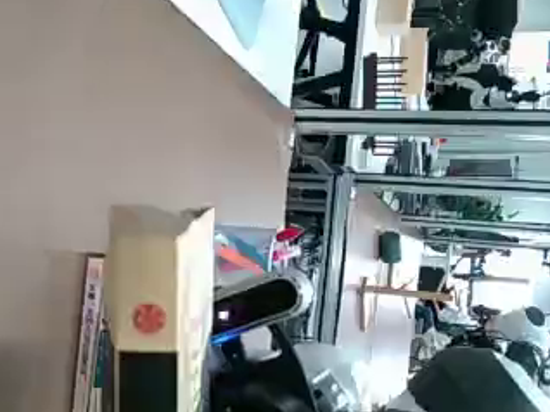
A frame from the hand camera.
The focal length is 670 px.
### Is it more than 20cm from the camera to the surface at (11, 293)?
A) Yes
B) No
A

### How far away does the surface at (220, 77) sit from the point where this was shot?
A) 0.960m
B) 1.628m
A

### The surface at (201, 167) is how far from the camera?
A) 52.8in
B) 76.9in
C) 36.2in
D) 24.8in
C

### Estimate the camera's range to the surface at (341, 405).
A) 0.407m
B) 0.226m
A

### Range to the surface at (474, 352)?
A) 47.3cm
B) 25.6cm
A

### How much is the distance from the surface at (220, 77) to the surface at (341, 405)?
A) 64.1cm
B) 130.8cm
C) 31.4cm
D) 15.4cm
A

